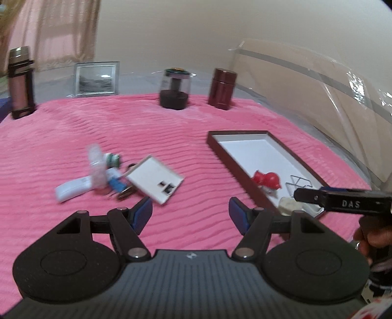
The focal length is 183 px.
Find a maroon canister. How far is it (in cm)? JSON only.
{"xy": [223, 88], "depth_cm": 79.2}
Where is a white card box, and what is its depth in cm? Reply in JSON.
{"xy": [155, 183], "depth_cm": 33.8}
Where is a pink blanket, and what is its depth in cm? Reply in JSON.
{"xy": [171, 137], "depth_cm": 50.3}
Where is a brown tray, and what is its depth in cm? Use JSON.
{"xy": [245, 145], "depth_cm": 56.0}
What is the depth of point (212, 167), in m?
0.430
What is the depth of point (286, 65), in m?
1.103
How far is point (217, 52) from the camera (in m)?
1.460
